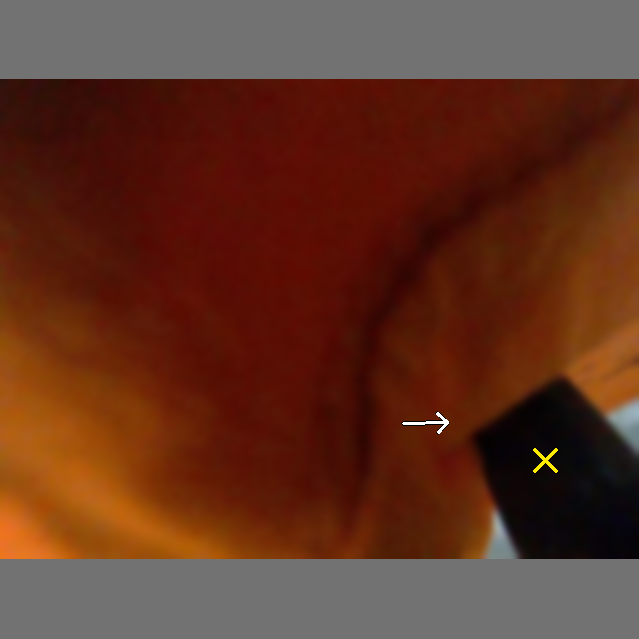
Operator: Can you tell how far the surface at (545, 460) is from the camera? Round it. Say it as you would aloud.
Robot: seven centimetres
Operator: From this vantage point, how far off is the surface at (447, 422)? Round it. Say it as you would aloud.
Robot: seven centimetres
